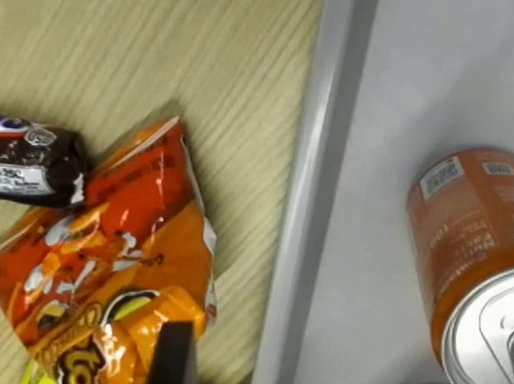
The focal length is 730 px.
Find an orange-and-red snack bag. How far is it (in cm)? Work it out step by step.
Pixel: (95, 270)
Endpoints: (24, 343), (203, 215)
Size in the image = sqrt((203 - 24)**2 + (343 - 215)**2) = 220 px
Actual size ~ 8.7 cm
Depth = focal length * actual size / size in the image = 730 * 8.7 / 220 = 28.9 cm
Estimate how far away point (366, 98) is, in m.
0.289
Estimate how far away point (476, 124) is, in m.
0.290
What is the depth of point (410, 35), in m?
0.277
